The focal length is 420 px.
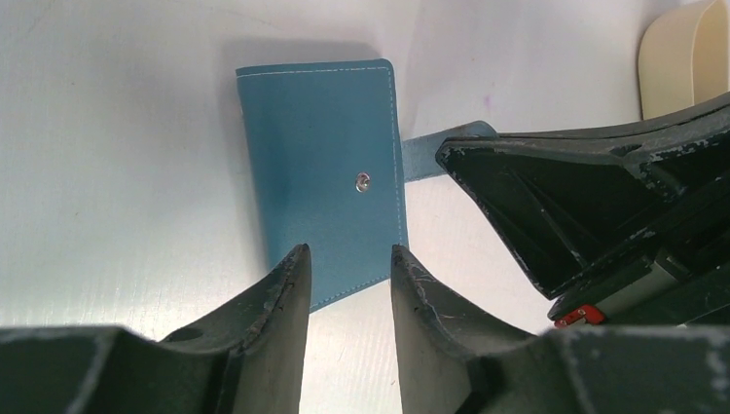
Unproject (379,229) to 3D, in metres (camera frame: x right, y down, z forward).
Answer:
(0.006, 0.011, 0.199)

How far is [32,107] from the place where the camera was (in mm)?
127

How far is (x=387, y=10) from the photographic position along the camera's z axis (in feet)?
0.68

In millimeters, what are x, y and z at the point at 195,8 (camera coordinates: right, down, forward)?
(-63, -74, 153)

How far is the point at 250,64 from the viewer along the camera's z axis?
0.552 ft

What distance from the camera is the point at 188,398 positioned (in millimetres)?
47

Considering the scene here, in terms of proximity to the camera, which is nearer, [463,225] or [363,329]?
[363,329]

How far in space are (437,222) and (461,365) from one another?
203 millimetres

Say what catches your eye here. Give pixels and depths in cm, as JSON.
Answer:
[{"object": "tan dish", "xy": [685, 54], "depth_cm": 35.6}]

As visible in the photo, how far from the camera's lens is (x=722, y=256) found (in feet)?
0.43

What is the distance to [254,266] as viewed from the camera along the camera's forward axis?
18.0 cm

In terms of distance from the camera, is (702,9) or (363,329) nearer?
(363,329)

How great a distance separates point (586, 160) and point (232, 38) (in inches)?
5.54

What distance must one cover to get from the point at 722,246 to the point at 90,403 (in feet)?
0.54

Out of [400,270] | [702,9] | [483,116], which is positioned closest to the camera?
[400,270]

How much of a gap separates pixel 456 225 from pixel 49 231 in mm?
205

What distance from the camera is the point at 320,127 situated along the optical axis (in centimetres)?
17.5

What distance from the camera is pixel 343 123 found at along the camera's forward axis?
0.18 m
